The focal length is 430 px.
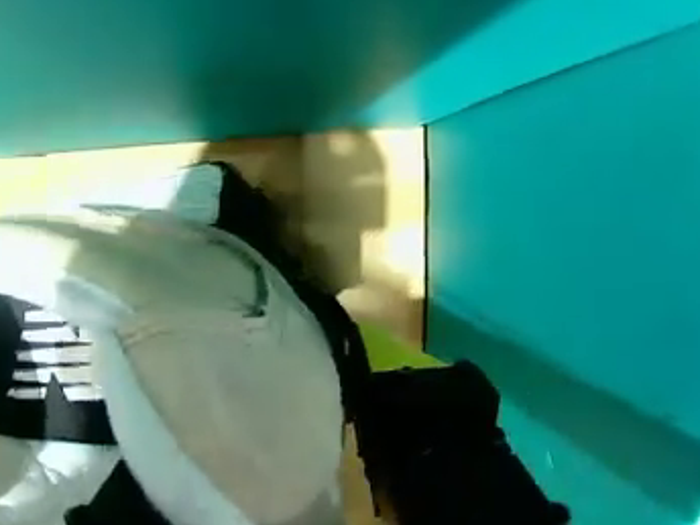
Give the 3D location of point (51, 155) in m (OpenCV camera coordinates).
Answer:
(-0.111, -0.035, 0.129)

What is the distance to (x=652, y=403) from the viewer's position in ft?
0.211

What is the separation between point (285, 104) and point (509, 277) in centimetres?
7.5

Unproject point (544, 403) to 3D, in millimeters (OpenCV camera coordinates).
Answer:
(50, 39, 100)

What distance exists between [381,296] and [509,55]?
0.370 ft

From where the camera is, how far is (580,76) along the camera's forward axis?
0.073 meters

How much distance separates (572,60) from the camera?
7.0 cm

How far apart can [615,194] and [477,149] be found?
0.185ft

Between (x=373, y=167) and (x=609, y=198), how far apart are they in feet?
0.319

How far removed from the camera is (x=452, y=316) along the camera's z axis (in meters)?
0.150

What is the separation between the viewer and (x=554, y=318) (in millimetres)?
95

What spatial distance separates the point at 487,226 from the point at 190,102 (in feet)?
0.288

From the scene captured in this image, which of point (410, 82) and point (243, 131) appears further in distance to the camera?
point (243, 131)

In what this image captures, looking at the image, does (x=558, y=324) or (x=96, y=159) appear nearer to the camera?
(x=558, y=324)

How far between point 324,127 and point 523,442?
116mm

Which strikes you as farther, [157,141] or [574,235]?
[157,141]

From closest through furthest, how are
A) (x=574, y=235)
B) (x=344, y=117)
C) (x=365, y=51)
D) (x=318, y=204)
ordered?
(x=365, y=51) → (x=574, y=235) → (x=344, y=117) → (x=318, y=204)

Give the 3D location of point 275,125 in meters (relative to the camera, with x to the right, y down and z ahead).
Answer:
(-0.023, -0.042, 0.126)

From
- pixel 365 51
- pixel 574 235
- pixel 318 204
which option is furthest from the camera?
pixel 318 204

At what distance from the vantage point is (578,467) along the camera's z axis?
8.5 cm

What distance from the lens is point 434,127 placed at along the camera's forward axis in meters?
0.148

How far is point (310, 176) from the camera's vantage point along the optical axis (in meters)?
0.153

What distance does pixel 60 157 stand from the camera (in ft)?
0.426
